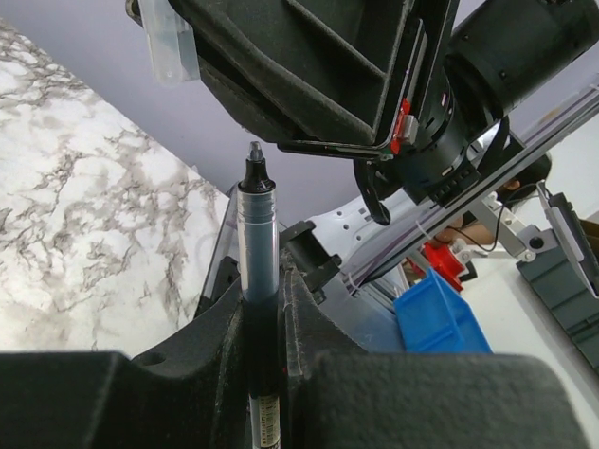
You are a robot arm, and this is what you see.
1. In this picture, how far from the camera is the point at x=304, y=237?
42.9 cm
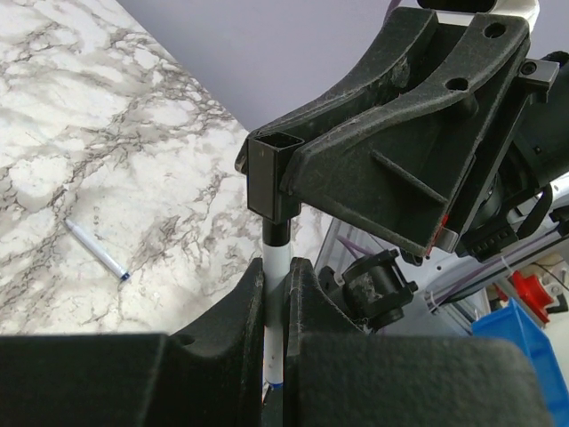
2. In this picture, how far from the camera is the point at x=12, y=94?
43.5 cm
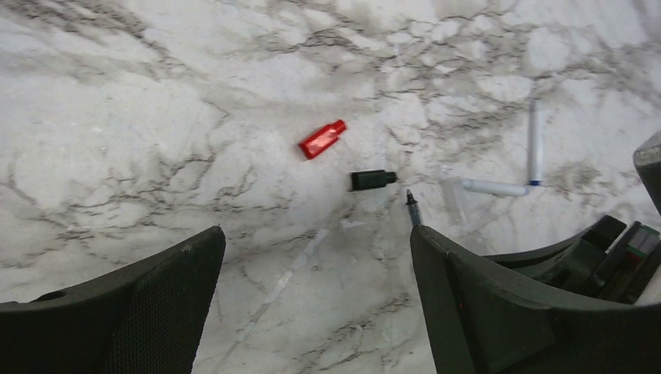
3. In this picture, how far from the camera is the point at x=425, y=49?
27.1 cm
